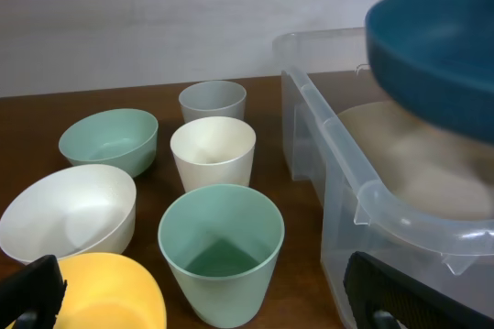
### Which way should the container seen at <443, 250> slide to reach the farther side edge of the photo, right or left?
left

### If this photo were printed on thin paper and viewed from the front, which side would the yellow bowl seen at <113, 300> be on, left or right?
left

